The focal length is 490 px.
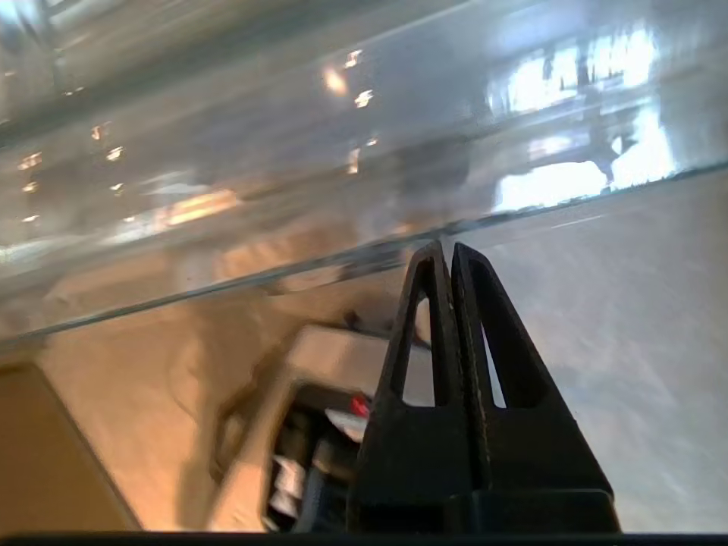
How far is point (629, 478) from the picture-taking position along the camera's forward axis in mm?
916

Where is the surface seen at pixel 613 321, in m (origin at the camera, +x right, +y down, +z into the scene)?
(0.489, 0.095, 0.920)

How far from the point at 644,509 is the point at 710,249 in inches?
20.46

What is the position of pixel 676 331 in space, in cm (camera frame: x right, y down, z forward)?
(59.3, 11.0, 88.0)

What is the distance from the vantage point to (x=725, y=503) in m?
0.855

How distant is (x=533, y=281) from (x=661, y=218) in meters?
0.268

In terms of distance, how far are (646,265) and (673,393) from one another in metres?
0.251

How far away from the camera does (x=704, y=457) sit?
866 millimetres

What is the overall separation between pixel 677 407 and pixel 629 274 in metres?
0.269

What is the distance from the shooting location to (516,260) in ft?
3.223

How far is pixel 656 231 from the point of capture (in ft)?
2.923

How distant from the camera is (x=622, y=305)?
0.914 meters

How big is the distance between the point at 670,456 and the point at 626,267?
0.374 meters

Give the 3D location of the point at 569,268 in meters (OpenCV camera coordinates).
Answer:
(0.412, -0.011, 0.948)

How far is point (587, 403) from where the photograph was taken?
937mm

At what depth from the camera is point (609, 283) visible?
923 mm

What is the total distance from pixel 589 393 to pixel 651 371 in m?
0.122

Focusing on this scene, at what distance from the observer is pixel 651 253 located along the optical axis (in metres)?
0.895
